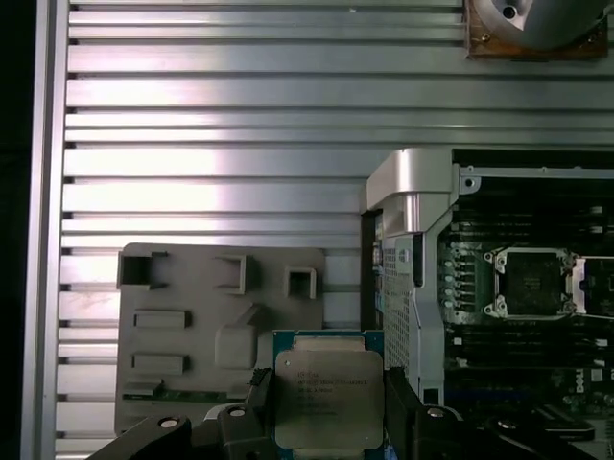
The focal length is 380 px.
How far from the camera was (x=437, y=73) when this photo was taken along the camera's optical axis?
1.404ft

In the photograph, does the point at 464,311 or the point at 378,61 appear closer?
the point at 464,311

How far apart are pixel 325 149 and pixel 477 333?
0.25 m

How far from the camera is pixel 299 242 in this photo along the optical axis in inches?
16.50

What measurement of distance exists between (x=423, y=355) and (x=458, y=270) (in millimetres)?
178

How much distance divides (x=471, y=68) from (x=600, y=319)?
306mm

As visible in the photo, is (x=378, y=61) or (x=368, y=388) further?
(x=378, y=61)

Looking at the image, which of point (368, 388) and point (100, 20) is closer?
point (368, 388)

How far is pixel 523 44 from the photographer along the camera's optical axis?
415 mm

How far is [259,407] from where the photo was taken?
118mm

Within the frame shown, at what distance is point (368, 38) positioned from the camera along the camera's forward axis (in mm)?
430

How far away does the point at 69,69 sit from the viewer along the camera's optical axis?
42.8 cm

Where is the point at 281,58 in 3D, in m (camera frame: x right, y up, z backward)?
(-0.027, 0.200, -0.428)

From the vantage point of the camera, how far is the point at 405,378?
14.4 centimetres

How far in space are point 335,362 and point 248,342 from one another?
133 millimetres

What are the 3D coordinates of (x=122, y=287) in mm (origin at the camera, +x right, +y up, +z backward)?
(-180, -51, -372)

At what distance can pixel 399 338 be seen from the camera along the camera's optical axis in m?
0.30

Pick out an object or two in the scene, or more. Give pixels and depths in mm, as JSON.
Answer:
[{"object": "cpu", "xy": [328, 388], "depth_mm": 149}]
